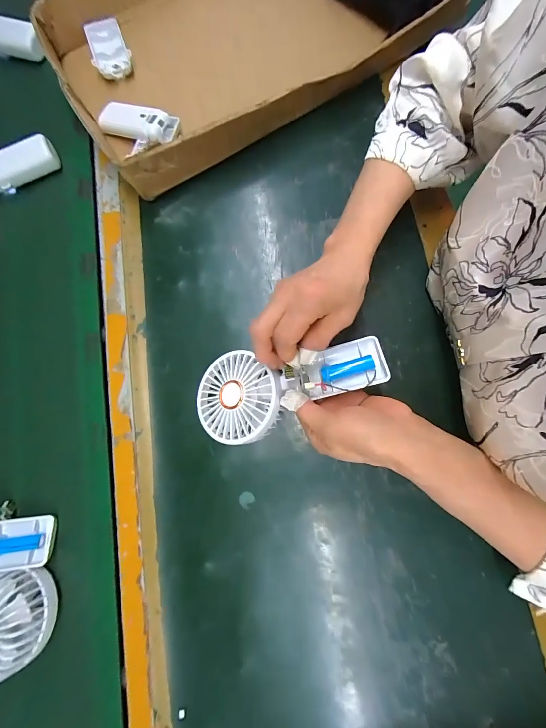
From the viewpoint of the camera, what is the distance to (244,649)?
314 mm

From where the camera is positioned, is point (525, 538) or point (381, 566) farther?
point (381, 566)

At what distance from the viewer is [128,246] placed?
0.37 m

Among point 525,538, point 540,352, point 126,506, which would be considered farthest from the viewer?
point 126,506

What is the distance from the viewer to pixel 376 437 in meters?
0.22

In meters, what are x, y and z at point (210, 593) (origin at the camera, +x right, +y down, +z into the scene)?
(-0.061, 0.225, 0.321)

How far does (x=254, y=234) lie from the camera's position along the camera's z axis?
0.36 metres

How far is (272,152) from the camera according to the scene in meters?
0.37

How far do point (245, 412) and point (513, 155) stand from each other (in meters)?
0.28

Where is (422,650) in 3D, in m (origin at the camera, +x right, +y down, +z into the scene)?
(0.143, 0.268, 0.300)

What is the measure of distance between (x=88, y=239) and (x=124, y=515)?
1.139 feet

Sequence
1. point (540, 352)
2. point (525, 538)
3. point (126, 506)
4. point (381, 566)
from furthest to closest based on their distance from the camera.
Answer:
point (126, 506)
point (381, 566)
point (525, 538)
point (540, 352)

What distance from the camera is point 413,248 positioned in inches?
13.15

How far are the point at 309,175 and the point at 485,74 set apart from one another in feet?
0.66

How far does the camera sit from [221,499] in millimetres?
326

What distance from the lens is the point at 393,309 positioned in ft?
1.10

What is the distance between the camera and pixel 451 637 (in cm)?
30.0

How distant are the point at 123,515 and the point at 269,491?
156 millimetres

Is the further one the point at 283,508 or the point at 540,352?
the point at 283,508

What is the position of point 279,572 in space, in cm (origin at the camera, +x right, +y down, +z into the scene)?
(0.8, 20.4, 31.7)

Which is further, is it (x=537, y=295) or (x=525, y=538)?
(x=525, y=538)

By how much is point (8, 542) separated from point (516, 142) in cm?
56.6

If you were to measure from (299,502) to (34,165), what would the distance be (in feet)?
1.73
